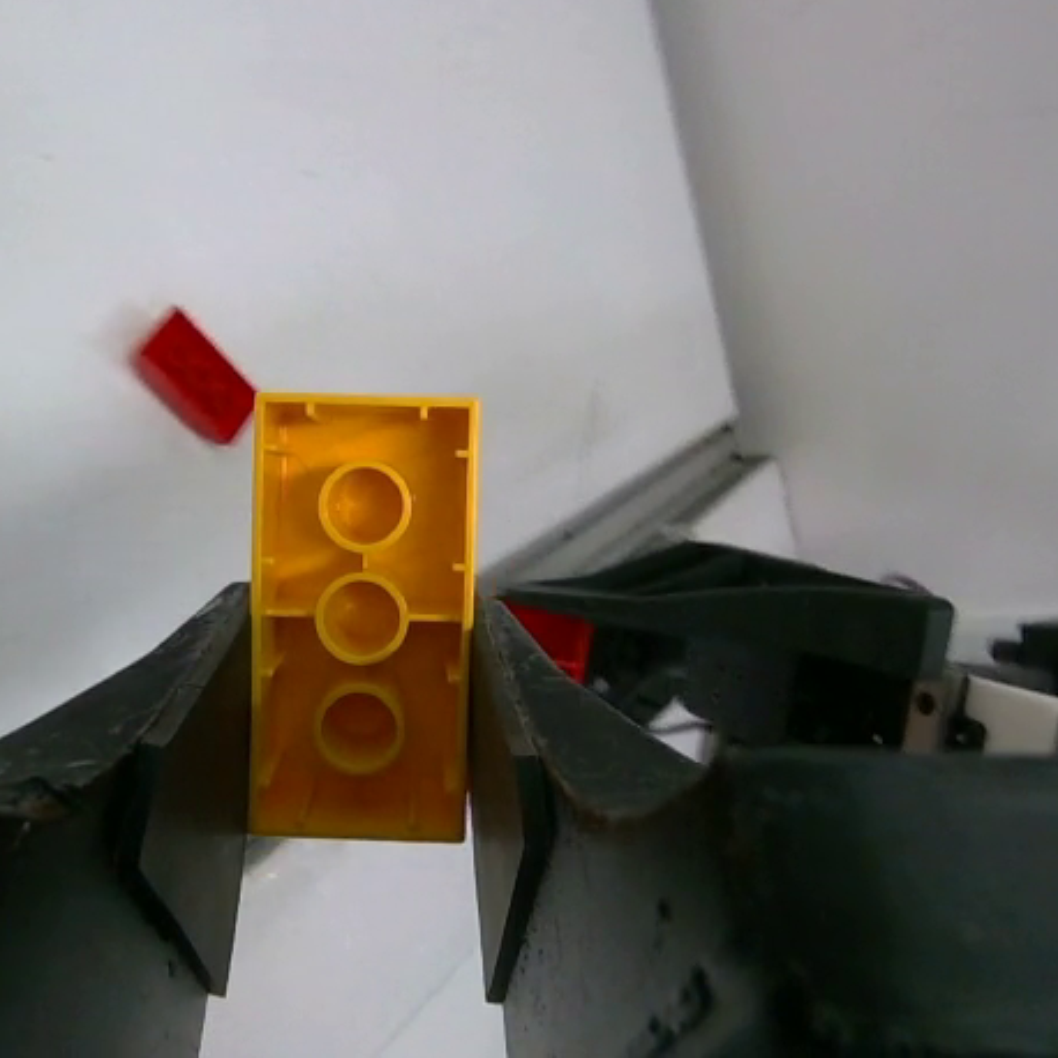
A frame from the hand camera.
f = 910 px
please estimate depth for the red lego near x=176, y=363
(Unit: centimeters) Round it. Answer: 42 centimeters
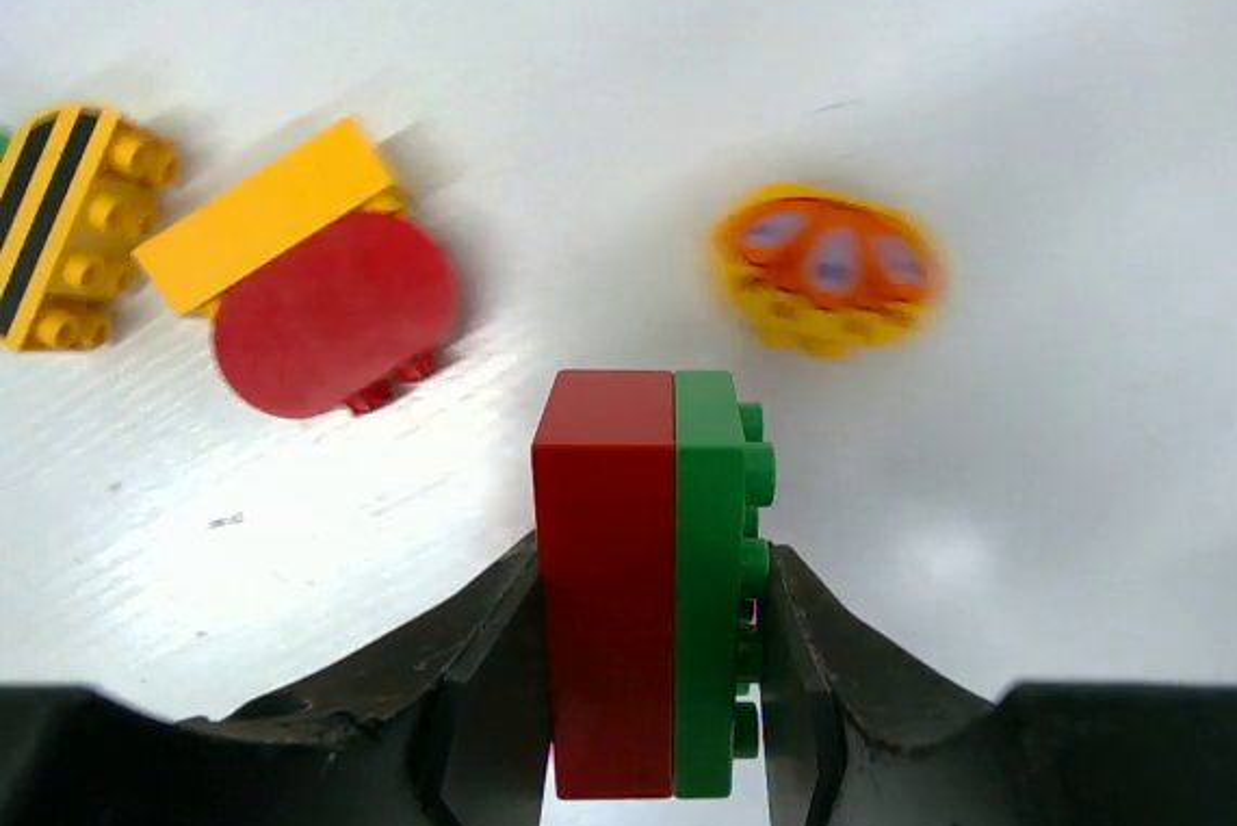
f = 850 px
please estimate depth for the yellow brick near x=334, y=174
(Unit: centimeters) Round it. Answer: 21 centimeters
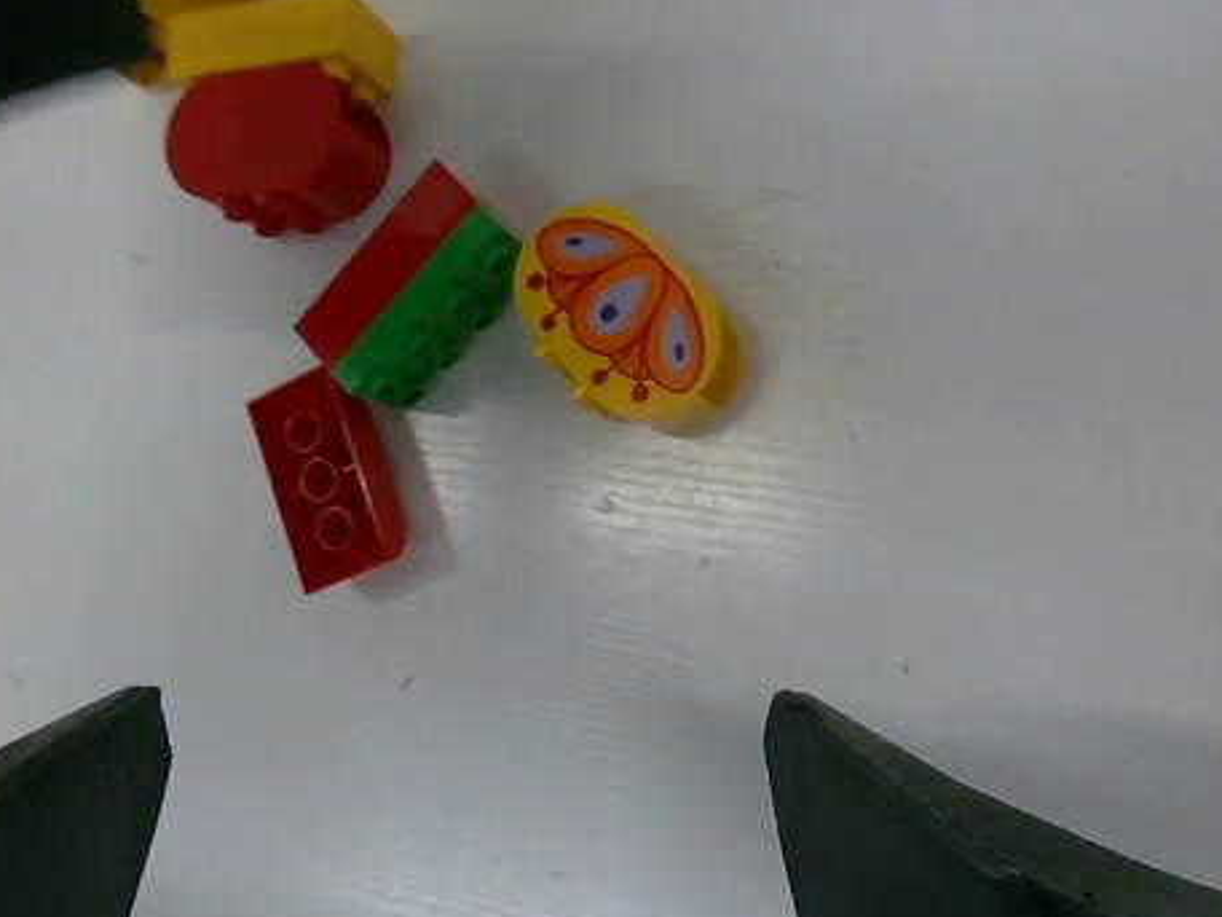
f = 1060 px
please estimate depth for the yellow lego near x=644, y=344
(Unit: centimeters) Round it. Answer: 27 centimeters
